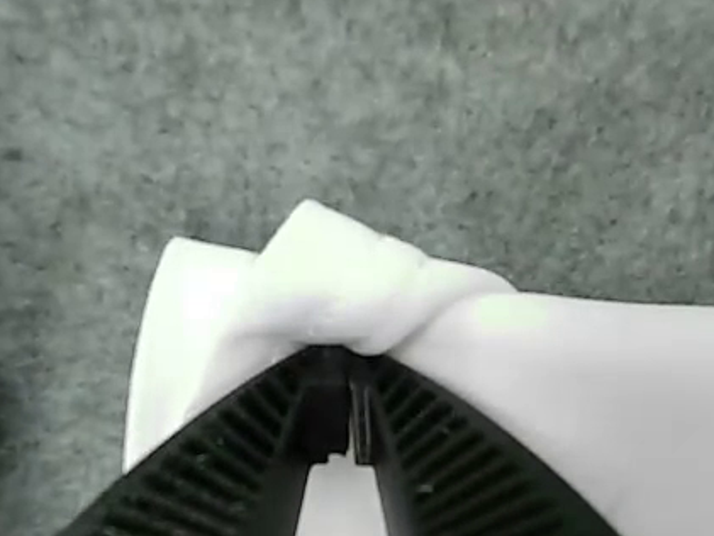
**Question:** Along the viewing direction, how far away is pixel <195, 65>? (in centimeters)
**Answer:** roughly 11 cm

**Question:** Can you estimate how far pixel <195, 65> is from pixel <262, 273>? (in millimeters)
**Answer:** roughly 32 mm

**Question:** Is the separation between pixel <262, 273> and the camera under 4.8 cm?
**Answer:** no

